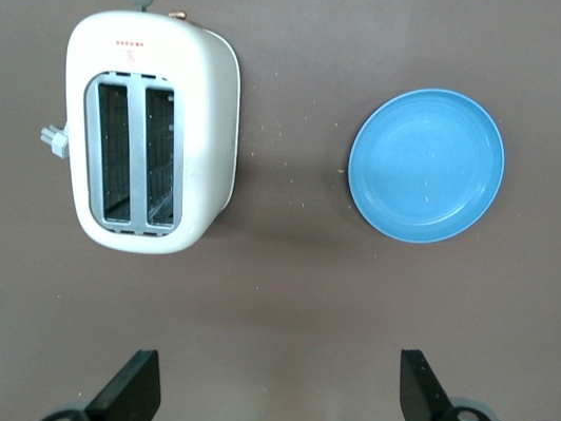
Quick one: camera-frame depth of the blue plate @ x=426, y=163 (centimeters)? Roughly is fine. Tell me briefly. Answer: Approximately 53 cm.
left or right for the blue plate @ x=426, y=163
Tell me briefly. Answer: Easy: right.
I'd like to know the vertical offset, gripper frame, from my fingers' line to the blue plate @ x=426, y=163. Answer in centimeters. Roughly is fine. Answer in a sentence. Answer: Offset is 8 cm up.
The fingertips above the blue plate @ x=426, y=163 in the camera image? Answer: No.
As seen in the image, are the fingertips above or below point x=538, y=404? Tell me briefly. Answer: The fingertips appear above point x=538, y=404 in the image.
